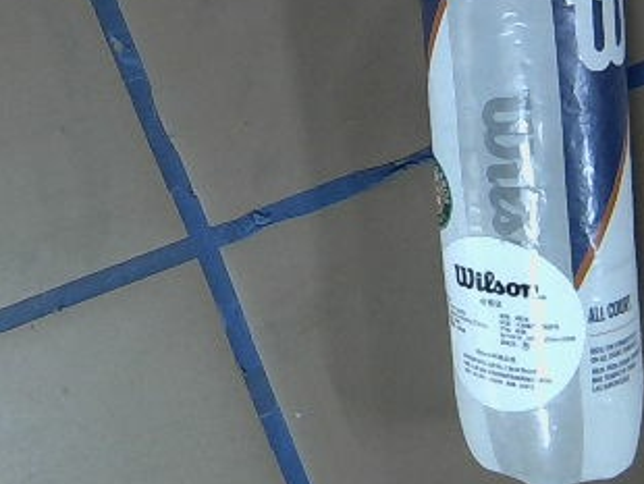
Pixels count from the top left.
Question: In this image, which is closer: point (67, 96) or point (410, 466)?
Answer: Point (67, 96)

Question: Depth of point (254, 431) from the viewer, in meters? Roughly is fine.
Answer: 0.44 m

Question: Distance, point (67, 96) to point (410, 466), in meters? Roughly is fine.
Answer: 0.23 m

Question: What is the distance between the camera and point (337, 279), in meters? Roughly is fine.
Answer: 0.43 m

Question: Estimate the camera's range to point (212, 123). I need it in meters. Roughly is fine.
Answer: 0.40 m

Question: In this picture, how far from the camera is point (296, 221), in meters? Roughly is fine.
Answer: 0.42 m

